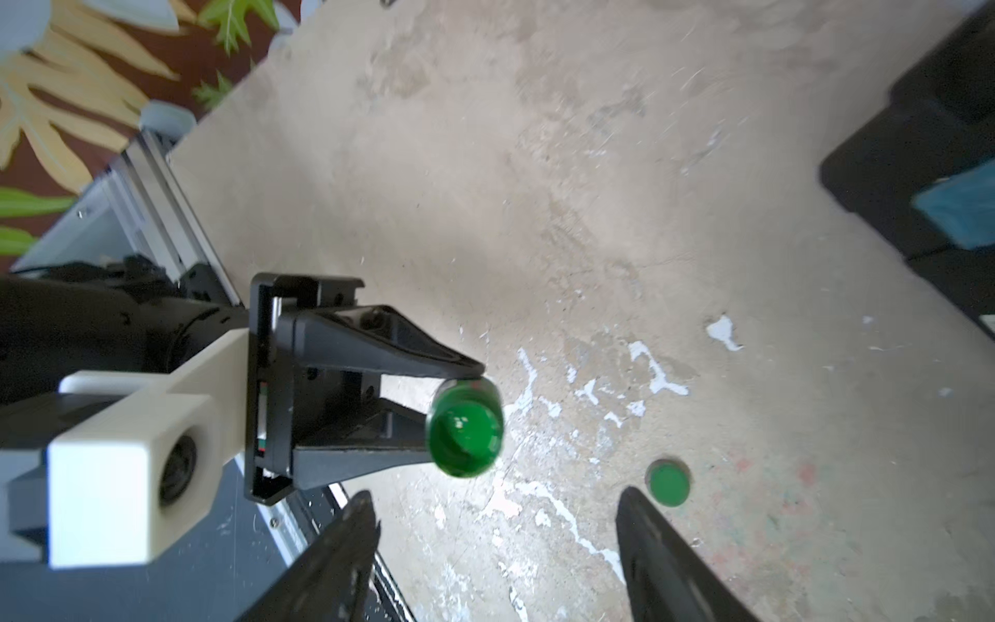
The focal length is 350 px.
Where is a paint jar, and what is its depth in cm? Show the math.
Position in the image: (464, 424)
Edge pixels: (426, 430), (503, 426)
Span in pixels = √((503 - 426)² + (430 - 426)²) = 77 px
Real span ≈ 3.0 cm
Distance from the camera = focal length · real span / span in pixels = 350 · 3.0 / 77 = 13.6 cm
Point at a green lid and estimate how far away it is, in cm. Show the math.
Position in the image: (668, 478)
Edge pixels: (645, 482), (690, 482)
Span in pixels = 690 - 645 = 45 px
Real span ≈ 3.6 cm
Distance from the camera = focal length · real span / span in pixels = 350 · 3.6 / 45 = 28.0 cm
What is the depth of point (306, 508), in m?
0.37
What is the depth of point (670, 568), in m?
0.07
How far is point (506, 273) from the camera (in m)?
0.35
